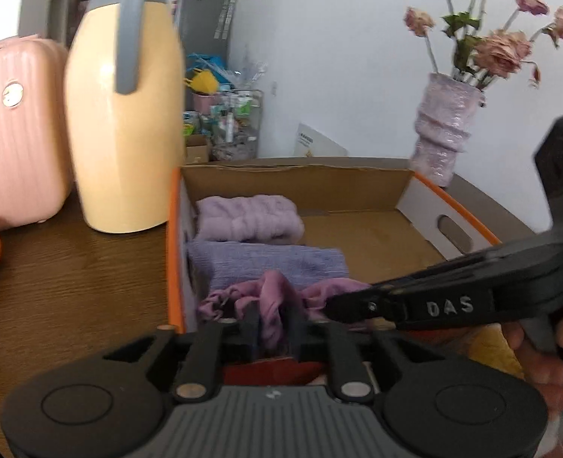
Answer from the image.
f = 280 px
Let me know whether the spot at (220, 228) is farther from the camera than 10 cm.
yes
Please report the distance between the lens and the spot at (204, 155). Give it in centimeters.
192.8 cm
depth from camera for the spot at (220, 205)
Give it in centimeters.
27.4 cm
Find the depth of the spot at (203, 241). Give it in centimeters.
23.6 cm
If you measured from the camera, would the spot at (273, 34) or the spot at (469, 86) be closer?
the spot at (469, 86)
